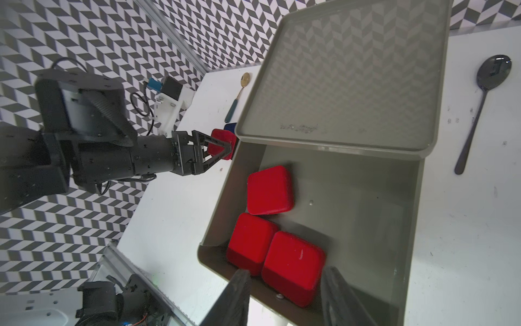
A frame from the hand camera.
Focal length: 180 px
the red box near <295, 259> left/right from fingers: Right 1.6 centimetres.
the red case near <270, 187> forward separation from the jaw tips along the gripper's pointing direction: 13.0 centimetres.
the red case near <270, 187> L/R of the jaws: Left.
fingertip approach offset of the red box near <295, 259>: 6.8 centimetres.
